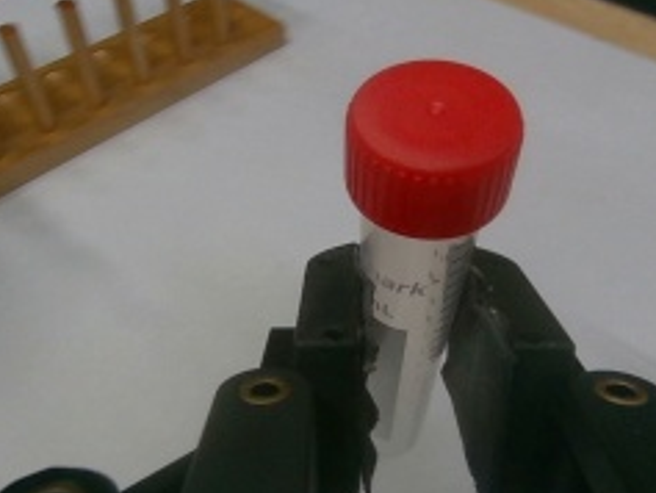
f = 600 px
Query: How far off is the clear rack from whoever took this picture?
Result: no clear rack in this image
Query: How far would I have to move to get from the red-capped tube at (424, 231) to the spot at (488, 164) in a straight line?
Result: 0.9 centimetres
Query: How much distance separates the camera from the spot at (280, 452)?
Result: 6.1 centimetres
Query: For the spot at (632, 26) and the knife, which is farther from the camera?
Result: no knife visible
Query: What distance is the spot at (358, 339) from the camera at?
Result: 7.6 centimetres
